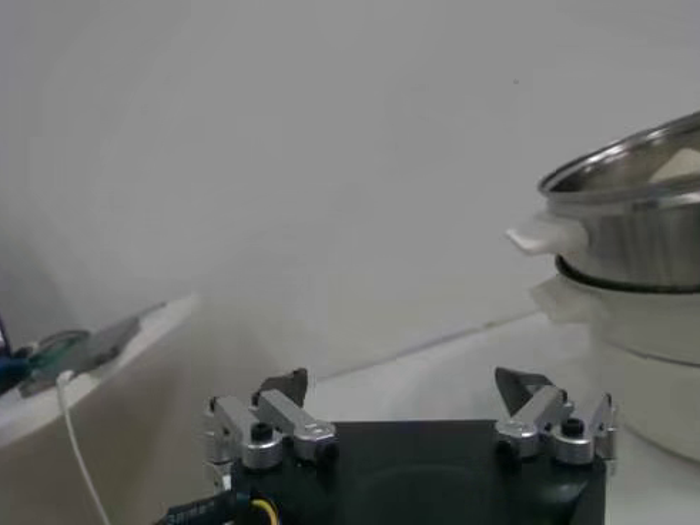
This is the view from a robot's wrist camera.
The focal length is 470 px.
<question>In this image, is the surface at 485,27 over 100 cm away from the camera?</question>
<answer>No</answer>
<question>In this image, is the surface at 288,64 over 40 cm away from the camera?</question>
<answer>Yes</answer>
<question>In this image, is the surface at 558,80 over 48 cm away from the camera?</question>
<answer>Yes</answer>
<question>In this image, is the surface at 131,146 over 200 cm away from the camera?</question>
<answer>No</answer>
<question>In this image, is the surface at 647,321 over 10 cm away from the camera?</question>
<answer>Yes</answer>
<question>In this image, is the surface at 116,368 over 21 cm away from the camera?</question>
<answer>Yes</answer>
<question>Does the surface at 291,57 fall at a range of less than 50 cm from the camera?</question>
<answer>No</answer>
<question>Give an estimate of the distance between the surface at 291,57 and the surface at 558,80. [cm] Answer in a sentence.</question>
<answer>The distance is about 37 cm.</answer>
